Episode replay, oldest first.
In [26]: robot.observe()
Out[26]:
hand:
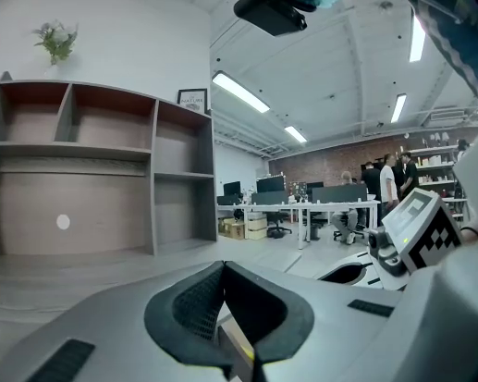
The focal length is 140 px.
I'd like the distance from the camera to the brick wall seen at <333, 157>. Roughly 4.53 m.
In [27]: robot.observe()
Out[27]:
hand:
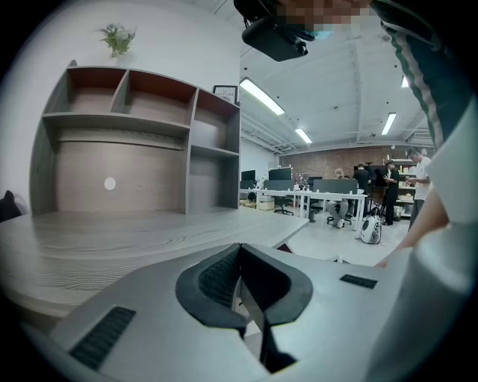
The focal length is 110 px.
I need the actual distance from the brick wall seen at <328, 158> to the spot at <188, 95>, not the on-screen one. Roughly 5.61 m.
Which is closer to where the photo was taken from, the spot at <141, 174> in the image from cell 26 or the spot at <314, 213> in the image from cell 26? The spot at <141, 174> in the image from cell 26.
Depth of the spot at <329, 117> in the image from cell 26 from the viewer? Roughly 3.31 m.
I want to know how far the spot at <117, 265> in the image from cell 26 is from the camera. Roughly 0.27 m.
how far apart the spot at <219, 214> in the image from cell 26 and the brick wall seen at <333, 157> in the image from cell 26 Roughly 4.46 m.
